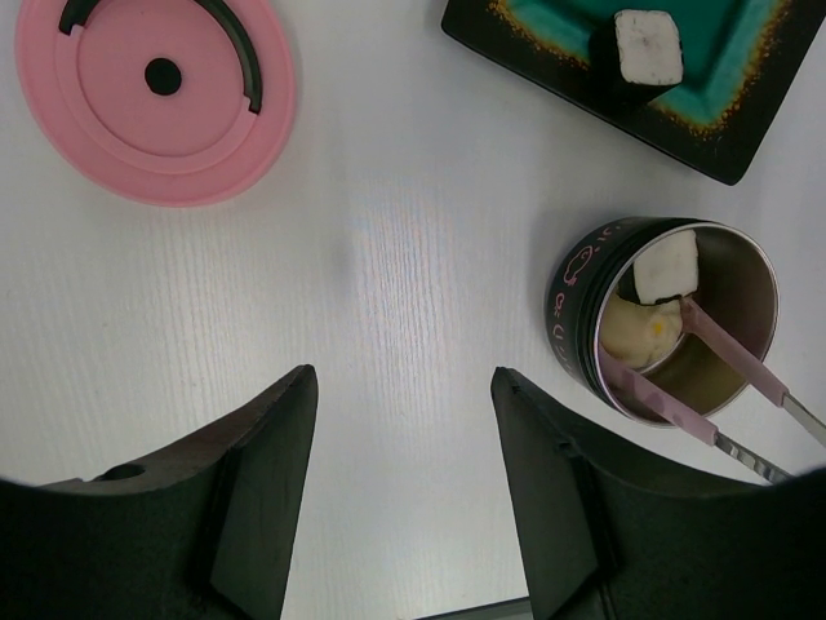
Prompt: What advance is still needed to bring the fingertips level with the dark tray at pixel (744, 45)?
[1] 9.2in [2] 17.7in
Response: 1

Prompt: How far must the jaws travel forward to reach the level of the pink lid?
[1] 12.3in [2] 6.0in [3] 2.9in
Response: 2

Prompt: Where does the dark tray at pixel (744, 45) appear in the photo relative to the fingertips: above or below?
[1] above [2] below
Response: 1

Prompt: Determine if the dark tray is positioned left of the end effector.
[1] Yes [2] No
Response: 2

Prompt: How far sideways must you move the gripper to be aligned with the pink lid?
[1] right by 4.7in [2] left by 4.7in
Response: 2

